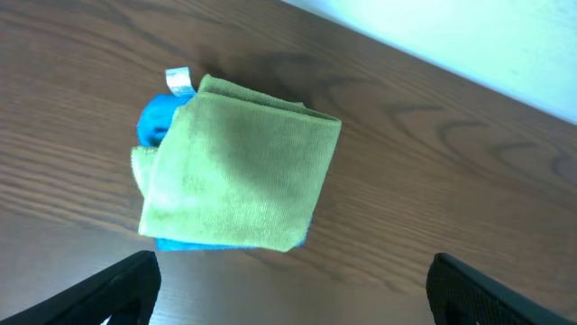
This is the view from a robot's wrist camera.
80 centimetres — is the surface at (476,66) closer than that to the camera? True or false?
true

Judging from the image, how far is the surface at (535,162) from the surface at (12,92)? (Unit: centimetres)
roughly 74.7 centimetres

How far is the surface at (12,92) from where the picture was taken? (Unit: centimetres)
roughly 31.1 centimetres

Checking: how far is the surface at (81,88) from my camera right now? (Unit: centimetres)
roughly 32.8 centimetres

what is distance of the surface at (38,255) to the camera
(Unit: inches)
roughly 11.8 inches

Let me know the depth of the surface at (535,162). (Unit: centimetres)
roughly 49.9 centimetres

